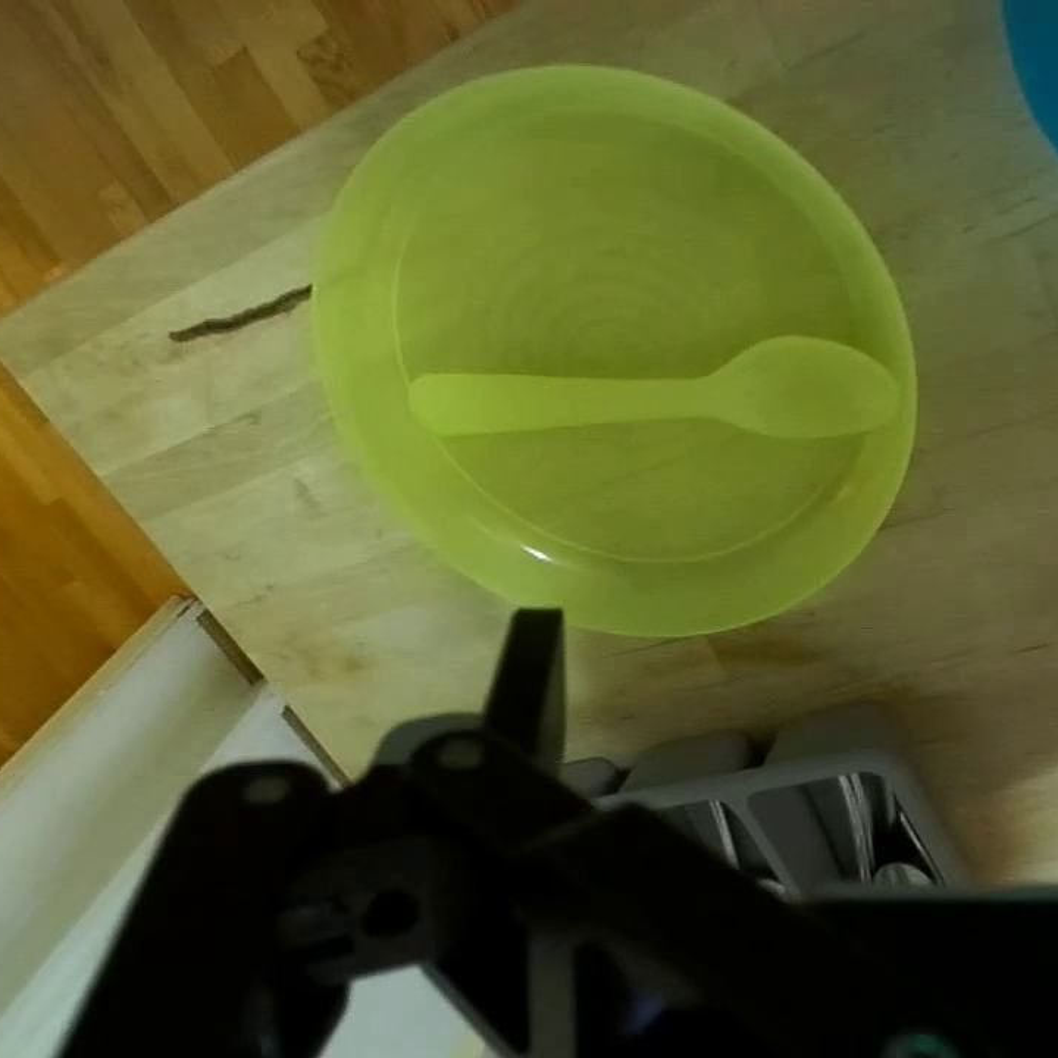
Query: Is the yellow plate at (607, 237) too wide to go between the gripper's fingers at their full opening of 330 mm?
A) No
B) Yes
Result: A
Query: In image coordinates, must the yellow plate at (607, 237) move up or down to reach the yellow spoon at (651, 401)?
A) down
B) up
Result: A
